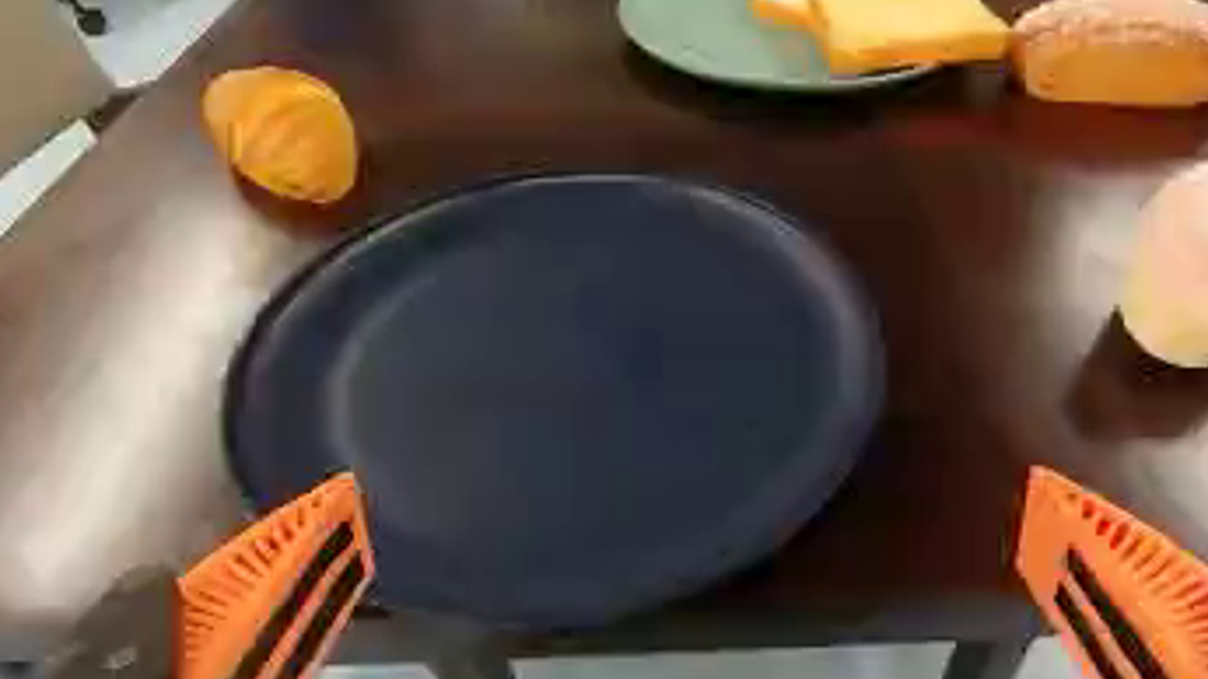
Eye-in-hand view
1. I'm about to grab the golden croissant located at (281, 134). How wide is it (centimeters)? Answer in a sentence.
I'd put it at 7.4 centimeters.
2. Can you estimate how wide the empty dark blue plate located at (558, 397) actually is (centimeters)? Tell me briefly.
About 23.8 centimeters across.
3. Distance from camera: which is greater, the golden croissant located at (281, 134) or the green plate located at (698, 19)? Answer in a sentence.
The green plate lies farther out.
4. Estimate how far the green plate located at (698, 19) lies from the loaf located at (1129, 47) in the physical scene. Answer in centimeters. Tell me briefly.
Approximately 28.4 centimeters.
5. Depth reading at the loaf located at (1129, 47) (centimeters)? Tell me briefly.
Close to 48.9 centimeters.
